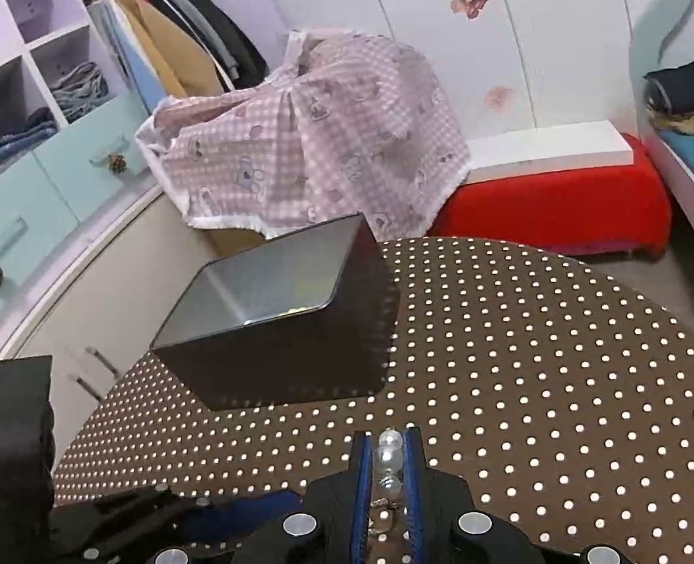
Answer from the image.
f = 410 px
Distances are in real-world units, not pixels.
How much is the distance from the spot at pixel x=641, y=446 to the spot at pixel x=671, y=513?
35 mm.
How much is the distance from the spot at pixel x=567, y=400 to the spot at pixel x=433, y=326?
100 mm.
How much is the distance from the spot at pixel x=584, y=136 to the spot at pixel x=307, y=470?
1319 mm.
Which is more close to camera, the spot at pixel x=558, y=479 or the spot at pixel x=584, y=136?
The spot at pixel x=558, y=479.
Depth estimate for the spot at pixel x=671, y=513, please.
106 mm.
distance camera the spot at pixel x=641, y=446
135 mm.
